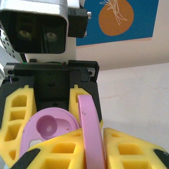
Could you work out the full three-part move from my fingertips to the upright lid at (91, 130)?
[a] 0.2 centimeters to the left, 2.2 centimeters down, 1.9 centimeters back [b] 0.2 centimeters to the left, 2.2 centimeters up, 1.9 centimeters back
b
